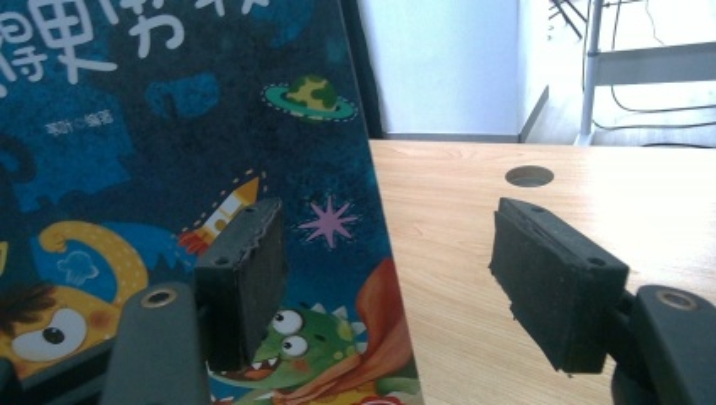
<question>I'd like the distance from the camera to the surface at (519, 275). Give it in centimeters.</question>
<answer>8.6 cm</answer>
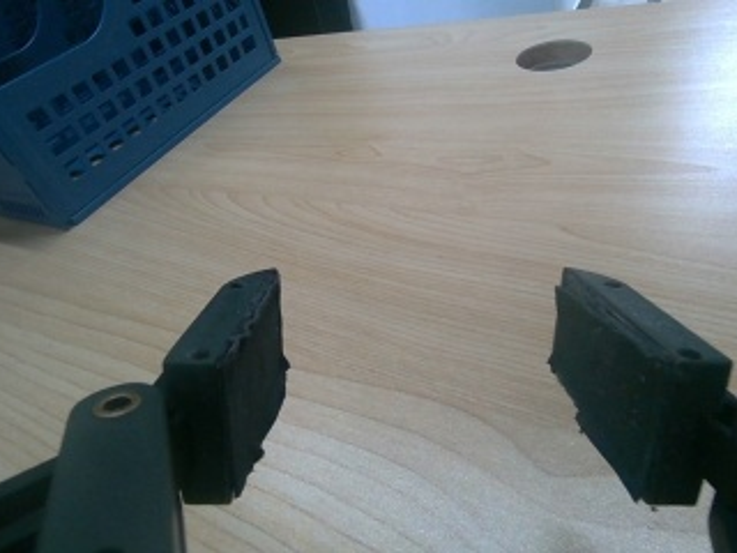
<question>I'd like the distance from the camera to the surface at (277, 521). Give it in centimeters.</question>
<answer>15.4 cm</answer>
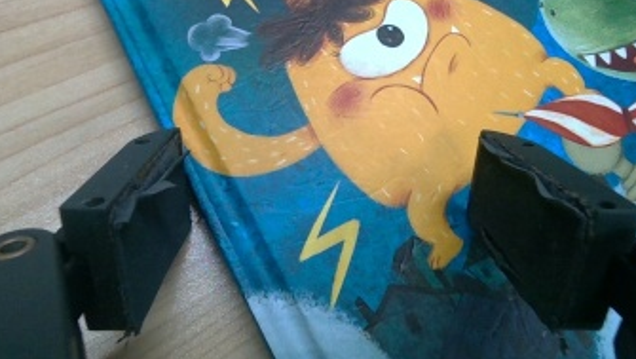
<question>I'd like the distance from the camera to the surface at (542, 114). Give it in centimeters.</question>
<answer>11.7 cm</answer>
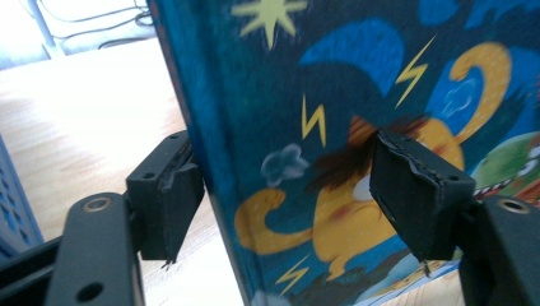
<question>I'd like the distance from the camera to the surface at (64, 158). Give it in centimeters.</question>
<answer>26.0 cm</answer>
